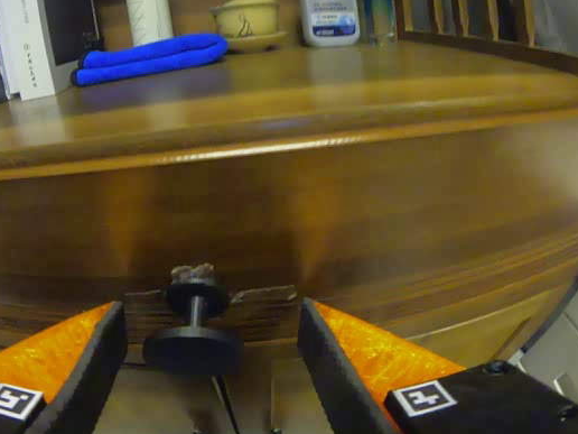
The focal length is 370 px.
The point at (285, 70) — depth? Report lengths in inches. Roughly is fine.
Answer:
9 inches
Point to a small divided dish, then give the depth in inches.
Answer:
not in the image
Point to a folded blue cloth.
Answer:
(152, 57)
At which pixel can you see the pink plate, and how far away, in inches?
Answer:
not in frame
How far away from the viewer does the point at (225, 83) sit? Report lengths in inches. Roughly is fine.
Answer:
7 inches
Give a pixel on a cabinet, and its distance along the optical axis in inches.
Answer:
(231, 218), 5 inches
